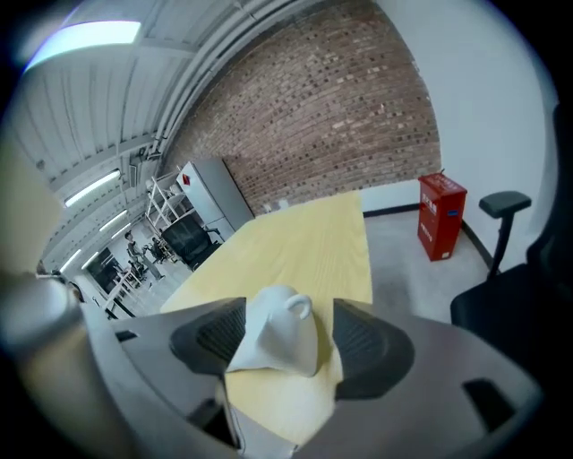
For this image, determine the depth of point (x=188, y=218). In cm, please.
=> Approximately 147.2 cm
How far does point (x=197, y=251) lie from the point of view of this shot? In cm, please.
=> Approximately 149.9 cm
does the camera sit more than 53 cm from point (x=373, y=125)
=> Yes
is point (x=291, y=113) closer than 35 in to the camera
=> No
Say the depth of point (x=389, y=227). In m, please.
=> Approximately 1.153 m
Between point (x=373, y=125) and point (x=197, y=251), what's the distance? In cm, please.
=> Approximately 236.8 cm
